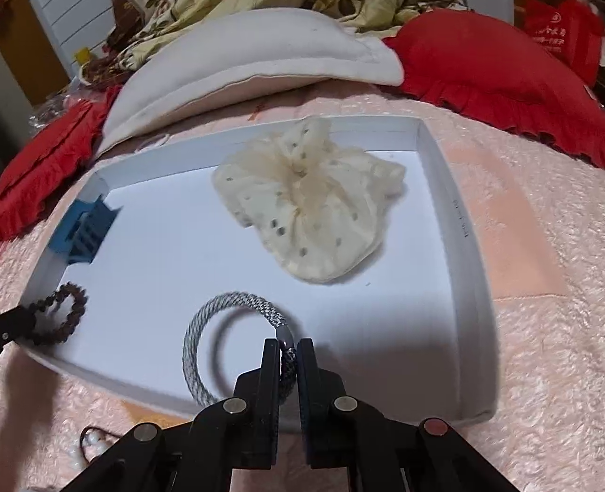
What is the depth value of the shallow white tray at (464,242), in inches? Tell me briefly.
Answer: The distance between the lens and the shallow white tray at (464,242) is 5.5 in.
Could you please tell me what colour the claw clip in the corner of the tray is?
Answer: The claw clip is blue.
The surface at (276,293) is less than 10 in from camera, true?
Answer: yep
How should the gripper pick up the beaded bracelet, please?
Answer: Gently, without pulling the beads apart.
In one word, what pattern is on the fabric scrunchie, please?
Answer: Dotted
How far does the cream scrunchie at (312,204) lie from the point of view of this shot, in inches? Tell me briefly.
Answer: The camera sees the cream scrunchie at (312,204) at a depth of 6.3 in.
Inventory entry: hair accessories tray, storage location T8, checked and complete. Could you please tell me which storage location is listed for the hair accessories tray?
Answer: Location T8
